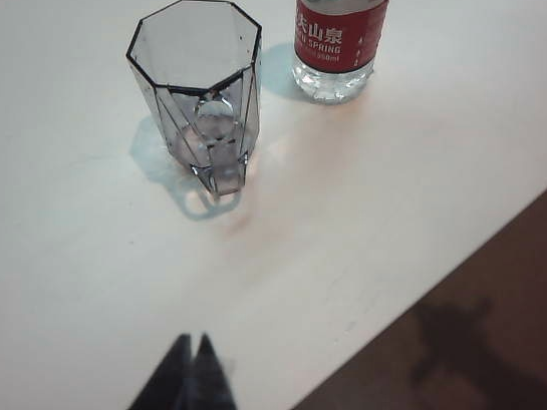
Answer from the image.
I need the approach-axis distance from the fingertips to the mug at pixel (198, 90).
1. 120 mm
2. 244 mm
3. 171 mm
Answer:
3. 171 mm
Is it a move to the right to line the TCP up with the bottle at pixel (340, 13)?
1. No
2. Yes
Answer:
2. Yes
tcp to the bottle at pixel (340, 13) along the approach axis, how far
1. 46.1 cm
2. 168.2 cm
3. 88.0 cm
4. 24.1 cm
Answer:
4. 24.1 cm
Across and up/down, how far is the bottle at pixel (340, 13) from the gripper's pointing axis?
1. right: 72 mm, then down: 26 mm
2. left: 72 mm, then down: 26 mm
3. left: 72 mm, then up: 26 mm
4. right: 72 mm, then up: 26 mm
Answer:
4. right: 72 mm, then up: 26 mm
